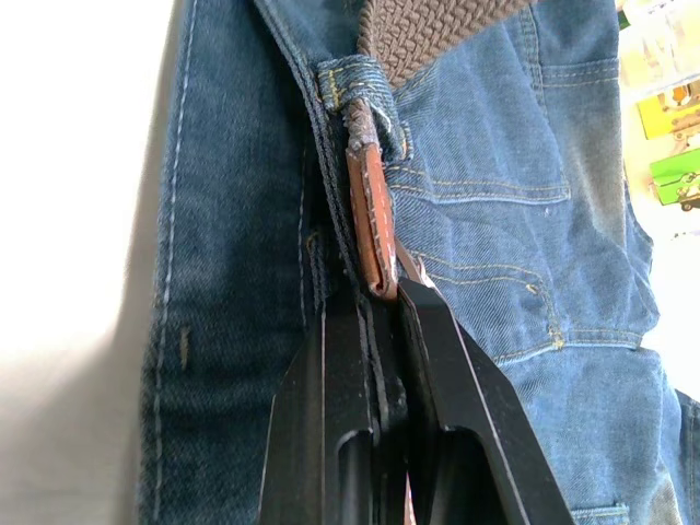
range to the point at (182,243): 0.09 m
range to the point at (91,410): 0.08 m
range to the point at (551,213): 0.21 m
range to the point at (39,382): 0.07 m
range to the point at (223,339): 0.09 m
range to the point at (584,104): 0.27 m
